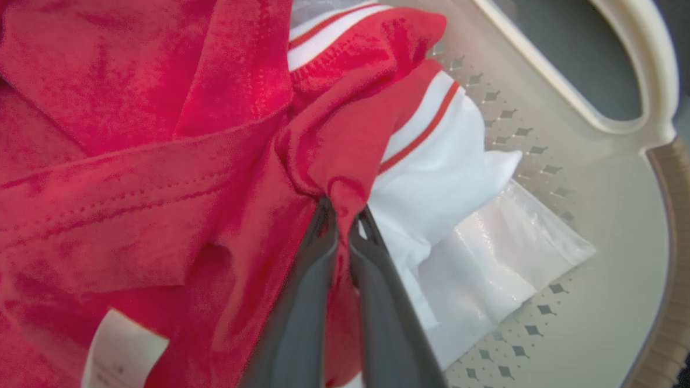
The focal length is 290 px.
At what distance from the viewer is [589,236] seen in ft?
0.47

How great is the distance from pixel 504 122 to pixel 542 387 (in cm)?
12.8

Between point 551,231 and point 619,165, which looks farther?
point 551,231

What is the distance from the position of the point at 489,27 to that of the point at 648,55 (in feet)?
0.19

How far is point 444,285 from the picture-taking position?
7.38 inches

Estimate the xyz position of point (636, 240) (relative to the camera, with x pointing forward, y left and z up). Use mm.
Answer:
(123, -128, -20)

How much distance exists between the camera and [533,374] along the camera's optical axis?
13.4 centimetres

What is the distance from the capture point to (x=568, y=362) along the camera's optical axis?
0.412 ft

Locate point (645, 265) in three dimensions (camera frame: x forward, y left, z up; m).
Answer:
(0.118, -0.127, -0.030)

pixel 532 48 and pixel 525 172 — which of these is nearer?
pixel 532 48

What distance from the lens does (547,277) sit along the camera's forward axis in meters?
0.16

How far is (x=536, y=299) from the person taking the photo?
157 mm

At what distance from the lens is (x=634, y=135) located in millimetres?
113

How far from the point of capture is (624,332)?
4.52 inches

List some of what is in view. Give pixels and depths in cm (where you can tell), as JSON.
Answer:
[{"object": "white liner", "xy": [474, 249], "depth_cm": 18.1}, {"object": "red garment", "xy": [334, 156]}, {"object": "basket", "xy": [614, 219], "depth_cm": 13.0}]

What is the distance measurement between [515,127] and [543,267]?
0.08 m

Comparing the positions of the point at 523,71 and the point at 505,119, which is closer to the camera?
the point at 523,71

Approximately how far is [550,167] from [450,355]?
0.12 m
